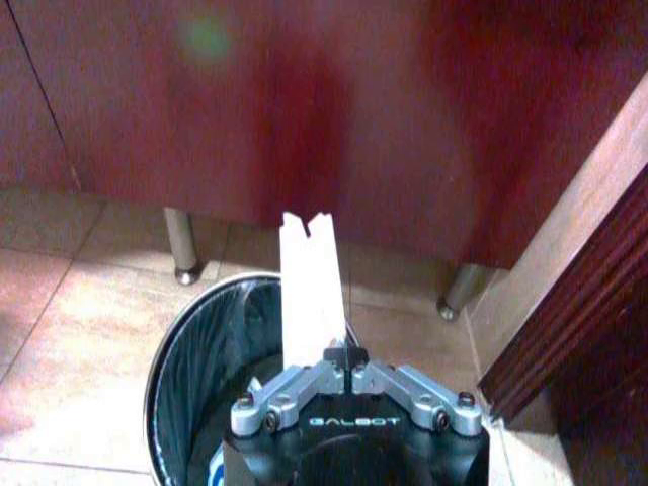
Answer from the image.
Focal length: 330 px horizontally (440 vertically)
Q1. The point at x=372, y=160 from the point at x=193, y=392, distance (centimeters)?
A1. About 34.3 cm.

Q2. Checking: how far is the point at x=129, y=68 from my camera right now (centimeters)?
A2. Around 41.5 cm.

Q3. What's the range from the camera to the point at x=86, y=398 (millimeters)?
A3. I'd say 568 mm.

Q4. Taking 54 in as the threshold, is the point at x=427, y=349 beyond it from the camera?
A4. no

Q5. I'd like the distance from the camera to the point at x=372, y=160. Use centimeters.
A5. 48.3 cm.

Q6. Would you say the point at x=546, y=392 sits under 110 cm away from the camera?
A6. yes

